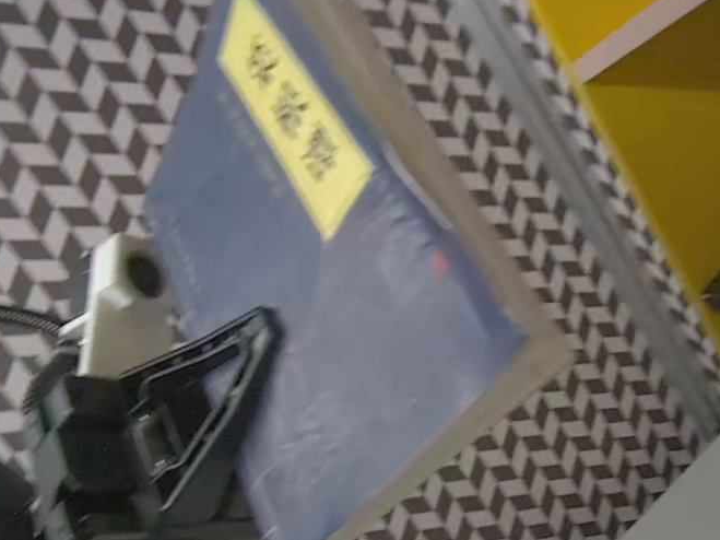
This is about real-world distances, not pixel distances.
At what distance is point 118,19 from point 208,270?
1.527 ft

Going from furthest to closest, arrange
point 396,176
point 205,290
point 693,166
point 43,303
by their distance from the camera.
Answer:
1. point 43,303
2. point 693,166
3. point 205,290
4. point 396,176

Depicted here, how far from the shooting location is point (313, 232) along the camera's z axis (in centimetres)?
25.2

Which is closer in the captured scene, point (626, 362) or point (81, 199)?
point (81, 199)

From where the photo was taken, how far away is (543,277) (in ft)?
2.597

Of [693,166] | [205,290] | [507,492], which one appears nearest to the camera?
[205,290]

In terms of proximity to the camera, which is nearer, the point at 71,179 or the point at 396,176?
the point at 396,176

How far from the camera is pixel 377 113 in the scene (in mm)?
238

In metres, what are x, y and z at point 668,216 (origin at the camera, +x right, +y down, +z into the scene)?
(0.170, -0.024, 0.409)

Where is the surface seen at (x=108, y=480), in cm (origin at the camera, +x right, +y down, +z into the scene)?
(-9.7, 7.7, 27.7)

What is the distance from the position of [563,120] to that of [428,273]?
2.000 feet

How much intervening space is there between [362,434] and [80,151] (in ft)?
1.689

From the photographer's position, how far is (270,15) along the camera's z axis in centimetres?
26.8

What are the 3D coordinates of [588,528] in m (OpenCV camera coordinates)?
(0.250, 0.265, 0.770)

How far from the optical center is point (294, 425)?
0.827 ft

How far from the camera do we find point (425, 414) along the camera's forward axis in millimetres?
208

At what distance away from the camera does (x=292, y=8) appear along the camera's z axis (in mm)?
258

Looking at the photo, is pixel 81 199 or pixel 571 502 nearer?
pixel 81 199

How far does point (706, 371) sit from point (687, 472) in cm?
10.5

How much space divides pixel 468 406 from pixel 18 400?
52.5 cm

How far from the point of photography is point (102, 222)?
65.7cm

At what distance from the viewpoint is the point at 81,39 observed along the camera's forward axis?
67.2 cm

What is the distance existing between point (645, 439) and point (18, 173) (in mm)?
678
